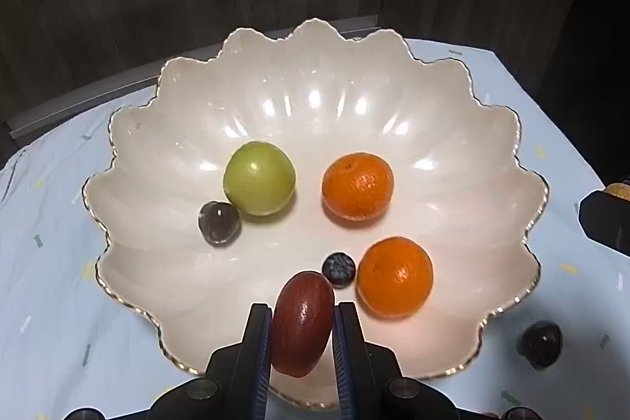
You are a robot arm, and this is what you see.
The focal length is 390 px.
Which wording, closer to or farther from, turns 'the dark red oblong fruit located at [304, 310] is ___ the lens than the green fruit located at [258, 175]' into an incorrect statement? Farther from
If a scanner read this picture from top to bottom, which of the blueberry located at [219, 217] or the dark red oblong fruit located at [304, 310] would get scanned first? The blueberry
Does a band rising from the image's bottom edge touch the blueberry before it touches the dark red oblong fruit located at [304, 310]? No
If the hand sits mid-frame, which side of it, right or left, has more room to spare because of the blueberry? Right
